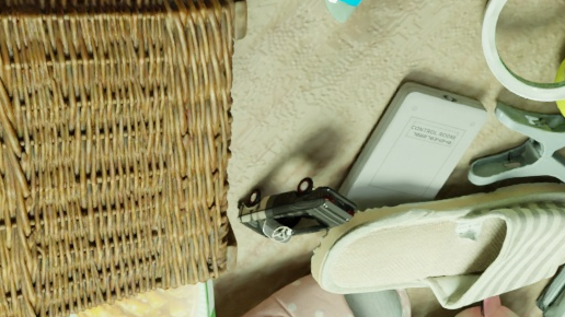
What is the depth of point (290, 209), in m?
0.73
